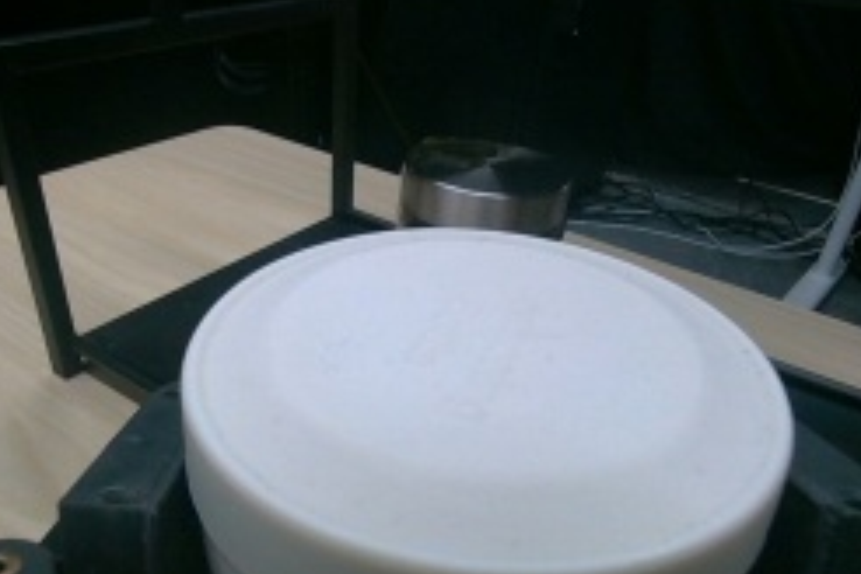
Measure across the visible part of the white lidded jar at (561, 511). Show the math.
Actual size ~ 5.0 cm
Endpoints: (197, 511), (775, 511)
Size in the image = 775 - 197 = 578 px
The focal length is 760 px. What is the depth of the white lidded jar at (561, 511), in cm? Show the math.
Distance from the camera = focal length * actual size / size in the image = 760 * 5.0 / 578 = 6.6 cm
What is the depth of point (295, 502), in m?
0.060
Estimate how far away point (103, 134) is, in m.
1.282
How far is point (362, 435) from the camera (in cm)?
6.6
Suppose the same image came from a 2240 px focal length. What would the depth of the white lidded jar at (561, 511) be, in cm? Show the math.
Distance from the camera = focal length * actual size / size in the image = 2240 * 5.0 / 578 = 19.4 cm
